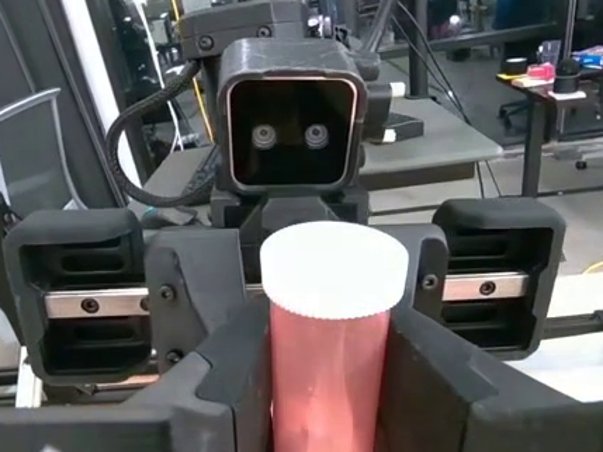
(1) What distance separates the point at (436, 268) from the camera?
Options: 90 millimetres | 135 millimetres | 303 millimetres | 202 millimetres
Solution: 135 millimetres
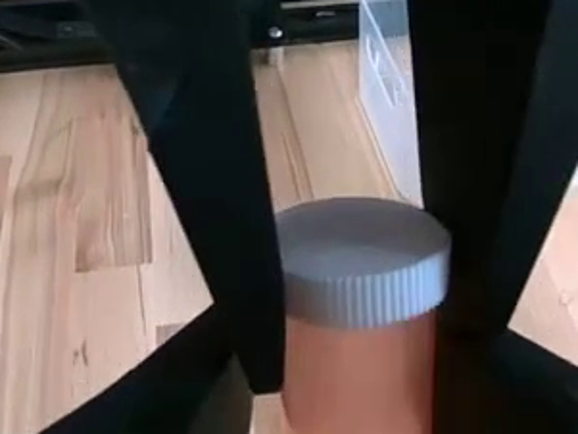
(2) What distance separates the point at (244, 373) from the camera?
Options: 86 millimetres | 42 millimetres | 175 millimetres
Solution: 86 millimetres
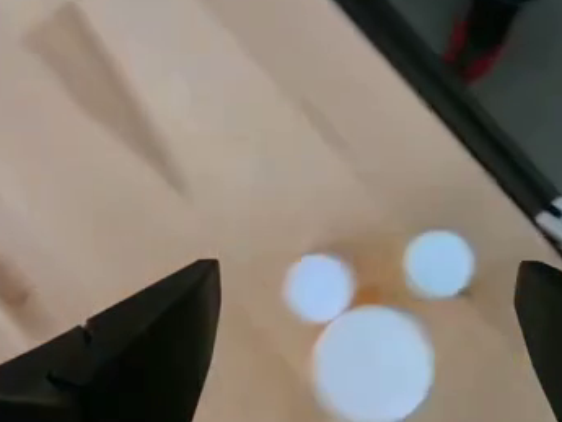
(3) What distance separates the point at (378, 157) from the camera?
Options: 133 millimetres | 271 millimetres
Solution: 271 millimetres
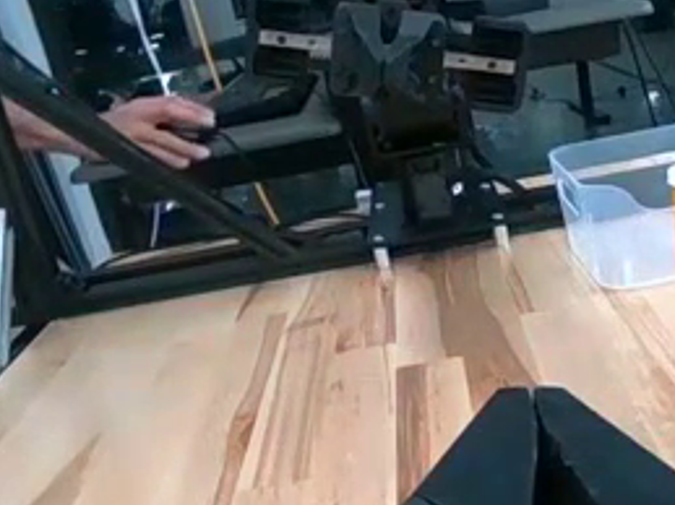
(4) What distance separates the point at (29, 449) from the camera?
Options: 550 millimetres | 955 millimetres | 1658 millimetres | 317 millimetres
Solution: 550 millimetres
